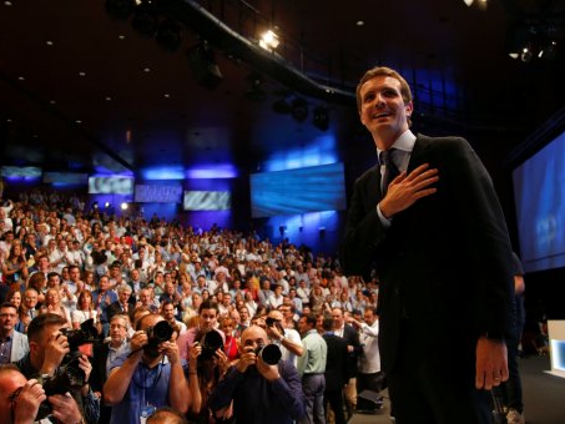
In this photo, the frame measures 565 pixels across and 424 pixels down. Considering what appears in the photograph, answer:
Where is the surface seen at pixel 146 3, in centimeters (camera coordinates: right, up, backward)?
(-165, 253, -661)

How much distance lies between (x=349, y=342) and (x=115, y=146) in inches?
407

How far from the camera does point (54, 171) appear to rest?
1681 cm

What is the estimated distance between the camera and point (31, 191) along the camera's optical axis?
1598 centimetres

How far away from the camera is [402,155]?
4.70 feet

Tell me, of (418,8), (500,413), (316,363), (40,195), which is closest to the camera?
(500,413)

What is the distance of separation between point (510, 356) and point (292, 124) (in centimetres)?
1213

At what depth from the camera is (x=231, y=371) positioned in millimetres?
3221

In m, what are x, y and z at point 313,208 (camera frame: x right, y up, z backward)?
(0.97, 0.10, -17.35)

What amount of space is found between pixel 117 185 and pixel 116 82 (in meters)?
7.59

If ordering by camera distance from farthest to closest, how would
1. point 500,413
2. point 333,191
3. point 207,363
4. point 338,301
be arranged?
point 333,191 → point 338,301 → point 207,363 → point 500,413

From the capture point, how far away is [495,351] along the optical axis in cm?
115

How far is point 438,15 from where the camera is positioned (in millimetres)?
8372

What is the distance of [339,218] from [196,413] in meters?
14.6

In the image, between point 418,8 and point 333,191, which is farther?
point 333,191

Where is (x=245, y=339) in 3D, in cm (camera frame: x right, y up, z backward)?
(-23, -77, -331)

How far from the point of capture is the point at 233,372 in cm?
320

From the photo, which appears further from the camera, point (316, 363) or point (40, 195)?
point (40, 195)

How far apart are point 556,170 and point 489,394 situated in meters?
9.83

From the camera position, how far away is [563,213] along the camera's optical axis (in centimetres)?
979

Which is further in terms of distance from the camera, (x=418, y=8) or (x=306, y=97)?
(x=306, y=97)

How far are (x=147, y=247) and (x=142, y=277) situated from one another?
1.83 m

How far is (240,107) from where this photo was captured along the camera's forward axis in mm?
11894
